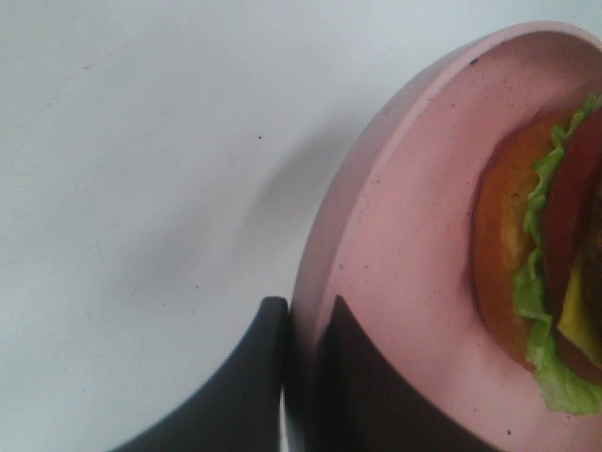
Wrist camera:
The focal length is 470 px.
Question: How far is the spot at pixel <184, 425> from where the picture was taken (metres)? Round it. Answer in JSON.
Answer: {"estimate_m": 0.07}

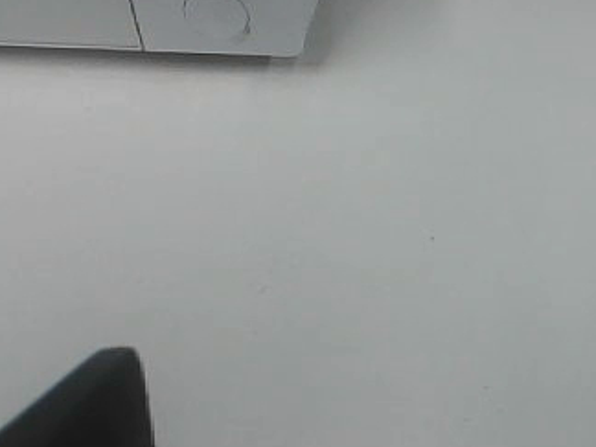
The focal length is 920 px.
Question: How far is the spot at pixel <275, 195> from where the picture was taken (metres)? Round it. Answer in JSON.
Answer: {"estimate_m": 0.47}

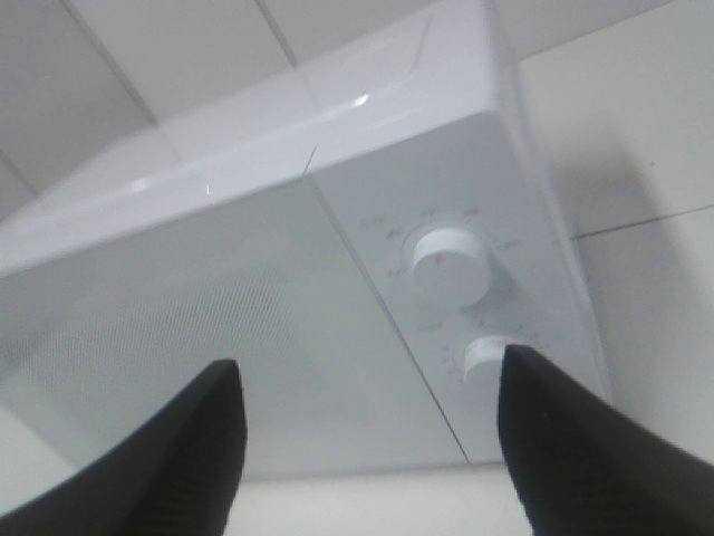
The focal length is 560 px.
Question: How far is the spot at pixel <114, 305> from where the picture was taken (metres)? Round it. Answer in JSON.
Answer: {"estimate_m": 0.31}

